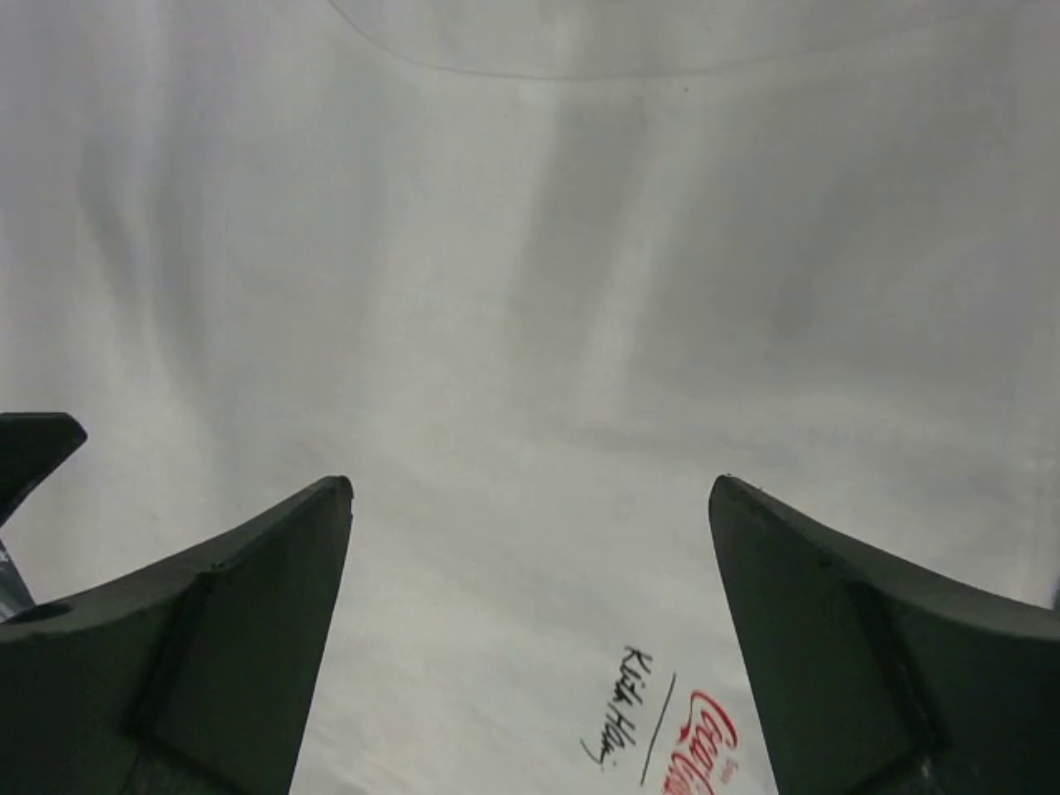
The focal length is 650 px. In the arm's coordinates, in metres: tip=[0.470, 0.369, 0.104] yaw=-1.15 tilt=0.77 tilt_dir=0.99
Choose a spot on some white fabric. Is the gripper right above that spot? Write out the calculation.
White fabric: pixel (565, 269)
Going straight down, the gripper lands at: (643, 410)
Error right in the picture ≈ -0.027 m
Error up in the picture ≈ 0.046 m
Picture right, in the arm's axes = (cos(yaw), sin(yaw)) = (cos(-1.15), sin(-1.15)) = (0.408, -0.913)
Picture up, in the arm's axes = (-sin(yaw), cos(yaw)) = (0.913, 0.408)
Move = error right * picture right + error up * picture up = -0.027 * (0.408, -0.913) + 0.046 * (0.913, 0.408) = (0.031, 0.043) m
Goal = tip + move = (0.470, 0.369) + (0.031, 0.043) = (0.501, 0.412) m
Length of the move = sqrt(0.031^2 + 0.043^2) = 0.053 m
Lined up (within 0.02 m)? 0.053 >= 0.02, so no
